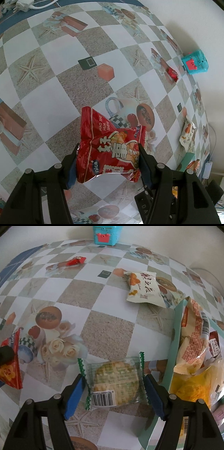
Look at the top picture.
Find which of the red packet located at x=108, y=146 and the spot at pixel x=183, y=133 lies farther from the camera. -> The spot at pixel x=183, y=133
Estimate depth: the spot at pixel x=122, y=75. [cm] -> 17.4 centimetres
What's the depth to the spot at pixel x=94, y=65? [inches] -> 6.0 inches
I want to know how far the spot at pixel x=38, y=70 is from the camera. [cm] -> 11.6 centimetres
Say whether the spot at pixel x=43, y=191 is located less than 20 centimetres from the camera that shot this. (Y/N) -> Y
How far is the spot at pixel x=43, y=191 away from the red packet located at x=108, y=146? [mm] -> 132 millimetres
